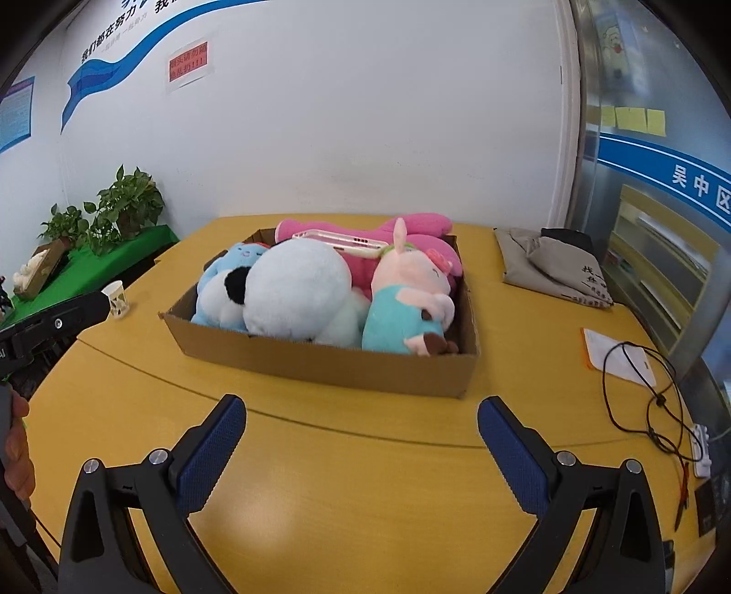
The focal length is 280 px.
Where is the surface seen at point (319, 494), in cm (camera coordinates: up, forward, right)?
(-17.8, 23.6, -4.2)

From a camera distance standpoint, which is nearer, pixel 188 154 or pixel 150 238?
pixel 188 154

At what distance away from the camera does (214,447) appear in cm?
7.4

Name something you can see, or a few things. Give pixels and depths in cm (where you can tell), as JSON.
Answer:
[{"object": "pale phone case", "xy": [341, 242]}, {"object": "paper cup", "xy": [118, 299]}, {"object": "grey cloth bag", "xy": [553, 265], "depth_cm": 52.4}, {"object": "shallow cardboard box", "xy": [329, 366], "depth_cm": 32.5}, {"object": "pink plush", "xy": [411, 226]}, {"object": "black cable", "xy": [640, 361]}]

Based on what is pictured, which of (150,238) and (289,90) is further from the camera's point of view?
(150,238)

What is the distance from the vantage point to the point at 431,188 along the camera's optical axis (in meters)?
0.815

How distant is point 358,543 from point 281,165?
3.323ft

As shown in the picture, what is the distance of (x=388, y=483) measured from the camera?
0.805 feet

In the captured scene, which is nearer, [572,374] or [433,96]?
[572,374]

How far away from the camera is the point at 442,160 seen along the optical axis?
75.2 centimetres

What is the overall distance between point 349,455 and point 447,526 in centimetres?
12.8

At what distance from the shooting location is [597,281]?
48.7cm

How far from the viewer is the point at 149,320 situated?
1.543 feet

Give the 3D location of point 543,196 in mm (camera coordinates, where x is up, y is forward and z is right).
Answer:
(395, 732, 605)

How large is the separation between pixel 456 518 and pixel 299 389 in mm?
244

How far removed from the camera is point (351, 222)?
842 mm

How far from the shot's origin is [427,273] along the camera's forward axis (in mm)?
337

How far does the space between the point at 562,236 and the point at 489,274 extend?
0.339 m
